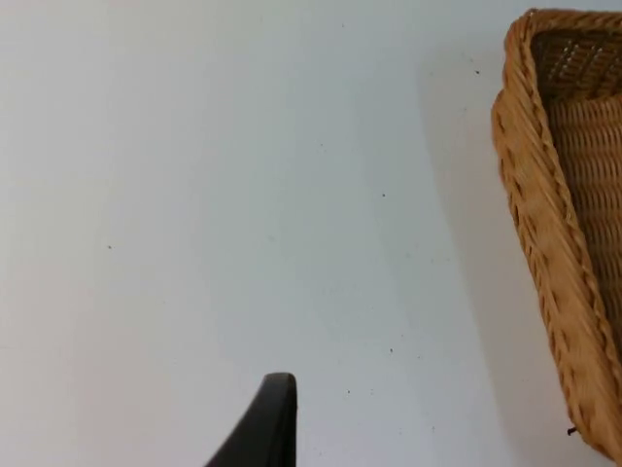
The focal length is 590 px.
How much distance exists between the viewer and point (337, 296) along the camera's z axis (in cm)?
34.9

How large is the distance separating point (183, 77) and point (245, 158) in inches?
2.49

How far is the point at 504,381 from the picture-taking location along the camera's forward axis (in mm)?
361

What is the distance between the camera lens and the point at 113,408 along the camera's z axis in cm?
29.5

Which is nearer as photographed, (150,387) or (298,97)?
(150,387)

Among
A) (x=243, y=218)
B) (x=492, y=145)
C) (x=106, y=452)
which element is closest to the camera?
(x=106, y=452)

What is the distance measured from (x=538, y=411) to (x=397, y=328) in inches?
3.92

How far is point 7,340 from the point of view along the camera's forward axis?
29.1 centimetres

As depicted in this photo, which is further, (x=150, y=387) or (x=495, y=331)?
(x=495, y=331)

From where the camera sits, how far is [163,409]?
0.301m

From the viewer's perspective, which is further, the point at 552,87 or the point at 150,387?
the point at 552,87

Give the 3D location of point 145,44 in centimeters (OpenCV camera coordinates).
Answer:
(-10.3, -12.2, 36.6)

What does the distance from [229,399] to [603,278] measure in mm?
247

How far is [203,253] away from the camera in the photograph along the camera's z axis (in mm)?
333

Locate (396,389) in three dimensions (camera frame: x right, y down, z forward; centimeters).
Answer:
(4.6, 8.3, 34.1)

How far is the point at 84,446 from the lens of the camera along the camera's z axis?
0.938ft

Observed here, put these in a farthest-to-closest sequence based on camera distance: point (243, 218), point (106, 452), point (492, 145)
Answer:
point (492, 145) > point (243, 218) > point (106, 452)

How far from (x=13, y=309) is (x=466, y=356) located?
0.251m

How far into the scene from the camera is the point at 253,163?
36.0 centimetres

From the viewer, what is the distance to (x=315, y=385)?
1.076 feet

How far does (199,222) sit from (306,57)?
0.457 ft

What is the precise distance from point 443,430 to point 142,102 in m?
0.258

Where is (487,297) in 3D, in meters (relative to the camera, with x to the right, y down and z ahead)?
(0.109, 0.033, 0.376)
